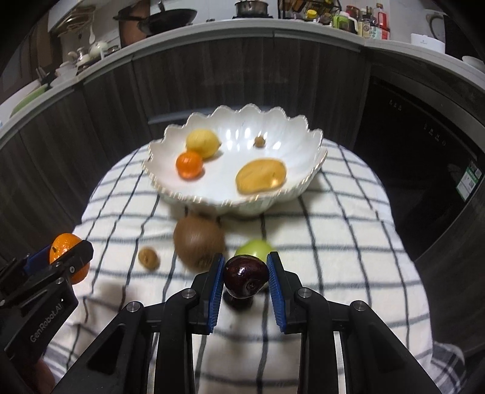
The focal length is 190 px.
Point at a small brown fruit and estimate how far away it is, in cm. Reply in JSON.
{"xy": [148, 258], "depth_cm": 19.4}
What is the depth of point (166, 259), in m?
0.21
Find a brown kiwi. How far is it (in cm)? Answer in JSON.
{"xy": [199, 241], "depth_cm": 18.0}
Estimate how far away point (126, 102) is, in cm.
65.3
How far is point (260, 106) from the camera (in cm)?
70.1
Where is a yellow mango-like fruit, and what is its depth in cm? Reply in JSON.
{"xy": [261, 176], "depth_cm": 25.4}
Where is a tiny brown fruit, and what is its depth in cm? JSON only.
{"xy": [259, 141], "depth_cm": 34.6}
